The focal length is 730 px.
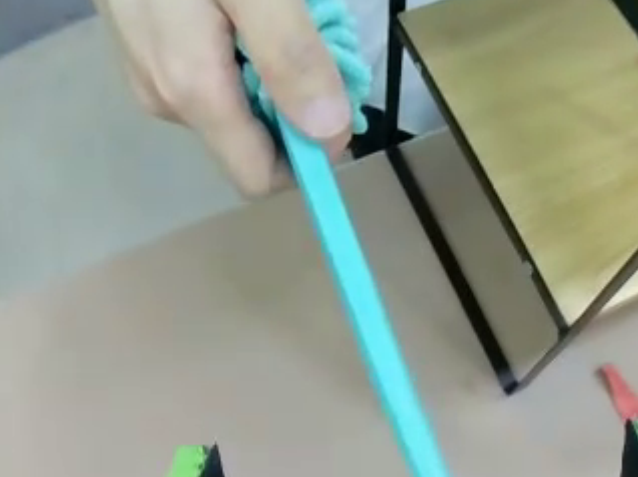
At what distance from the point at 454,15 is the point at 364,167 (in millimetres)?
173

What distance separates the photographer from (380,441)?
1.525 feet

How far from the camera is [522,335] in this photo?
1.592 ft

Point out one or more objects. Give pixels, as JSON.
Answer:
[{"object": "duster handle", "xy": [368, 301]}]

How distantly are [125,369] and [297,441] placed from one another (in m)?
0.133

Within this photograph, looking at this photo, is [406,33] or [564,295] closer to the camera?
[564,295]

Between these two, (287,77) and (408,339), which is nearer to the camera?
(287,77)

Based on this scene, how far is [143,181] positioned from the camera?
160.1 cm

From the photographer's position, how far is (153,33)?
0.219 m

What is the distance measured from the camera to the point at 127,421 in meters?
0.484

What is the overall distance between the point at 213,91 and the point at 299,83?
27 mm

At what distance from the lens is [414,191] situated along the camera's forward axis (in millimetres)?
531

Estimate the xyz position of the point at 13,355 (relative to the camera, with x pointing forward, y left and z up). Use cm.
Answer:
(50.9, 22.9, -8.7)

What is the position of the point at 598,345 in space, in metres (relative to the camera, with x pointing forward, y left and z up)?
(0.477, -0.193, -0.075)

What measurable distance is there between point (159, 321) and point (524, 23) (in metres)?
0.317

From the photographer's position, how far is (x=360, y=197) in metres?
0.536

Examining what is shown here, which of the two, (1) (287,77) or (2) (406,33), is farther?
(2) (406,33)

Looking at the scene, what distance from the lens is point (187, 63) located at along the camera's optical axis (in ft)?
0.704
